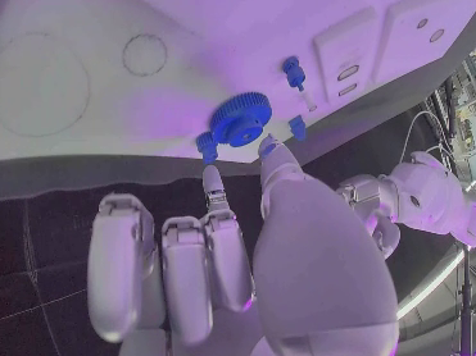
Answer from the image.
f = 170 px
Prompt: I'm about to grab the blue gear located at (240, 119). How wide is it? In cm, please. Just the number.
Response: 5.4

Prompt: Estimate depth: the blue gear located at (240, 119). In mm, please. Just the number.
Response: 142

